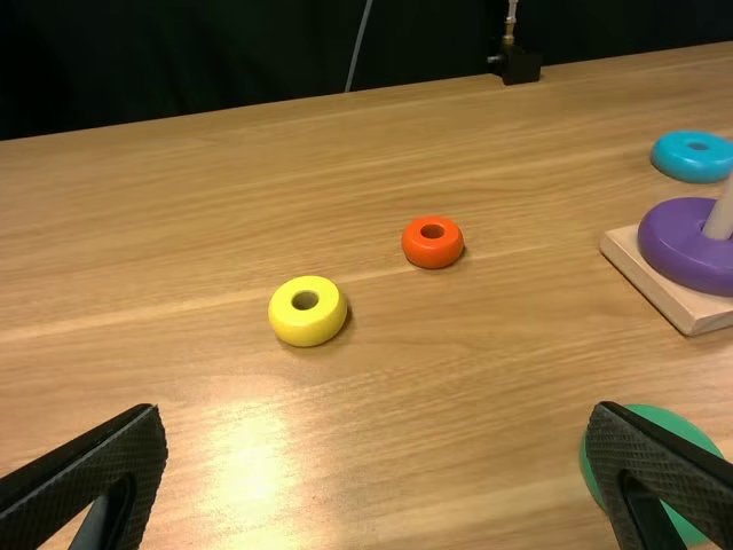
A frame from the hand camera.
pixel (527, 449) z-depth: 21.6 cm
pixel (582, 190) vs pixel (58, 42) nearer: Pixel (582, 190)
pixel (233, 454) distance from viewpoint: 22.6 cm
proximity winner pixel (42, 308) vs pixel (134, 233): Pixel (42, 308)
